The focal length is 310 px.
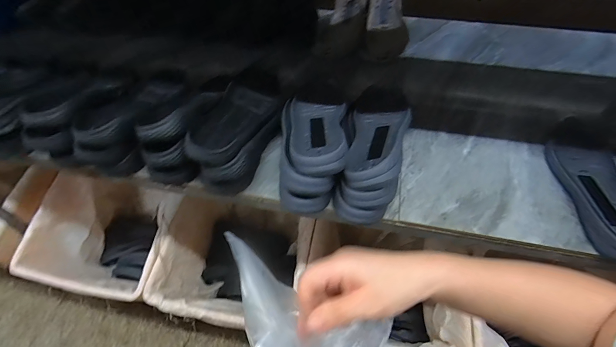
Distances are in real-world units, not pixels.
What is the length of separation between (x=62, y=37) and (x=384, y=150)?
2.991 feet

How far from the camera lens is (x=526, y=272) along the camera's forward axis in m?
0.298

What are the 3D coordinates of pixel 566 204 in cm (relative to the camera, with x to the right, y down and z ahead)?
(45.1, 5.4, 54.1)

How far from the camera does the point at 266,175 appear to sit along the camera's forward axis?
605 mm

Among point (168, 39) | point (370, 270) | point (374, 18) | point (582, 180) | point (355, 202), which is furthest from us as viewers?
point (168, 39)

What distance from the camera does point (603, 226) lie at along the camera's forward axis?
48.9 cm

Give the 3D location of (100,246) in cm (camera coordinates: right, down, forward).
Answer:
(-85.2, 29.8, 127.3)

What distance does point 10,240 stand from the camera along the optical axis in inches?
41.88

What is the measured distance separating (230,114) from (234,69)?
49.5 cm

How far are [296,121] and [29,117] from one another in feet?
1.523

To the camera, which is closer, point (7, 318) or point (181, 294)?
point (181, 294)

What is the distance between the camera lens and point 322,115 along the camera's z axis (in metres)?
0.623

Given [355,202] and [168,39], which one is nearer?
[355,202]

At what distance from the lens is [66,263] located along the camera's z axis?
1.120 metres

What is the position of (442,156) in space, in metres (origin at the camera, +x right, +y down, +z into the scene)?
(0.275, -0.035, 0.630)

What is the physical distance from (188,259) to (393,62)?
3.108ft

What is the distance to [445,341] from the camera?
0.869 metres

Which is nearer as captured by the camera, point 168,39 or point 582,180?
point 582,180

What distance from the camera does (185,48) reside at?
99.8 centimetres

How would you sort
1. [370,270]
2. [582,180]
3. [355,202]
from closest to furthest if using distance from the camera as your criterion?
[370,270] < [355,202] < [582,180]

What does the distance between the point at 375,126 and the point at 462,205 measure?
0.698 feet

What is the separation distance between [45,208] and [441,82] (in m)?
1.414

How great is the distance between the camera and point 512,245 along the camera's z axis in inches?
20.17
